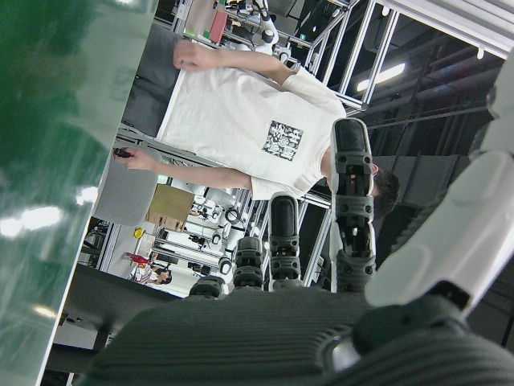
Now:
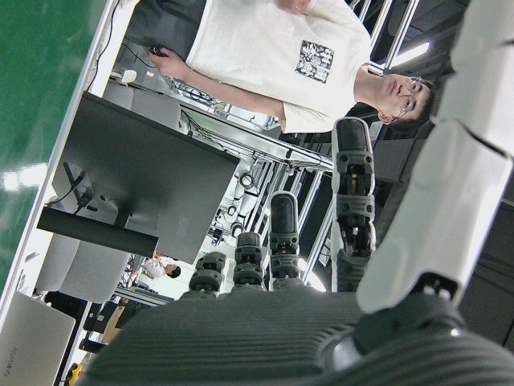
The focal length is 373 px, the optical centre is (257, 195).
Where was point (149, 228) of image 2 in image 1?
hidden
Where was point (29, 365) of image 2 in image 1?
out of view
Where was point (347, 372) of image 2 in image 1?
on the gripper
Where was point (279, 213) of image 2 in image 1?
moved
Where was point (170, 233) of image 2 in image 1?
hidden
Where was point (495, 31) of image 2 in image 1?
out of view
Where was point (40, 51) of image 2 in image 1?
out of view
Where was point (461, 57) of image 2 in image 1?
moved
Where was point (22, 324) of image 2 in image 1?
out of view
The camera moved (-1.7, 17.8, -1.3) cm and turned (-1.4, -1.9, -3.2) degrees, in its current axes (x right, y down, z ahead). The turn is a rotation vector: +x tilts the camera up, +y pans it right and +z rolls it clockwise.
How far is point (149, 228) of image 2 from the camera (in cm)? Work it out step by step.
In image 1: hidden, so can't triangulate
Depth by eye: about 72.2 cm
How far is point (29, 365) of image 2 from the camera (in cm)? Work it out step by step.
In image 1: out of view, so can't triangulate
Depth by eye: about 78.9 cm
